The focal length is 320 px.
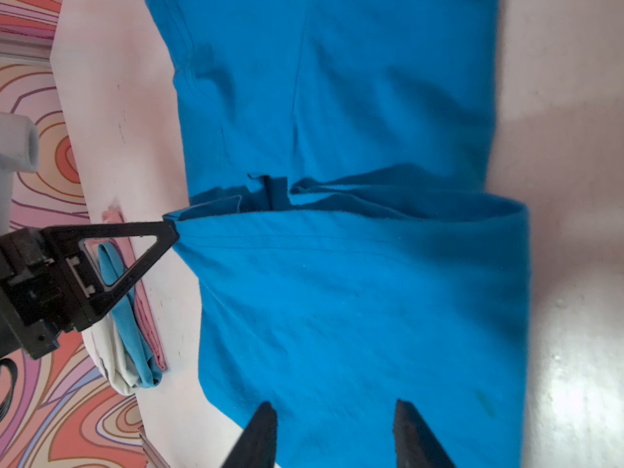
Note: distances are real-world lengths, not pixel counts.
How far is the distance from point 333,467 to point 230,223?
0.154m

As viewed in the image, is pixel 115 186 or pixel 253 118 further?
pixel 115 186

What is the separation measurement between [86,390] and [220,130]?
705mm

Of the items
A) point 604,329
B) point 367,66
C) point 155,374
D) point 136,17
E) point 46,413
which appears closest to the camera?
point 604,329

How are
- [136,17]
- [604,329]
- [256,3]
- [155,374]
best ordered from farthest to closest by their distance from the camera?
1. [155,374]
2. [136,17]
3. [256,3]
4. [604,329]

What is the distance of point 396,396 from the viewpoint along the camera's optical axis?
0.150 m

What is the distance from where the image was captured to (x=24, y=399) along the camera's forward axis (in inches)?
24.16

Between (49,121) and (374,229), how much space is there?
0.775m

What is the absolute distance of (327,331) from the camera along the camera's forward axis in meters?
0.170

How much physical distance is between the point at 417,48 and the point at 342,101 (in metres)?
0.034

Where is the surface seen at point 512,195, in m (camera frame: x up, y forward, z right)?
(0.013, 0.108, 0.070)

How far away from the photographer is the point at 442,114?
11.3cm

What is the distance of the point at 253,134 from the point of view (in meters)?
0.169

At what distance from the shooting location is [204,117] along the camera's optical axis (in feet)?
0.727

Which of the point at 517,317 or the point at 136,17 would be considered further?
the point at 136,17

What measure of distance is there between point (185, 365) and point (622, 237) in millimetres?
423

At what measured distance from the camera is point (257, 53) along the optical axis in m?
0.164

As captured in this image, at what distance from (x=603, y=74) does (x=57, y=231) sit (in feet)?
0.929

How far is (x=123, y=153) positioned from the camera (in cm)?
41.3

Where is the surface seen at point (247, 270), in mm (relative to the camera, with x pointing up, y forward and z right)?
(-21, 198, -38)

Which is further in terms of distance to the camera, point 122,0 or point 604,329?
point 122,0

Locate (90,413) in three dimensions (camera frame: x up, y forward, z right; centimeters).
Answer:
(-33.9, 67.4, -44.1)

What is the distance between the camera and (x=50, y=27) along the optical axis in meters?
0.598
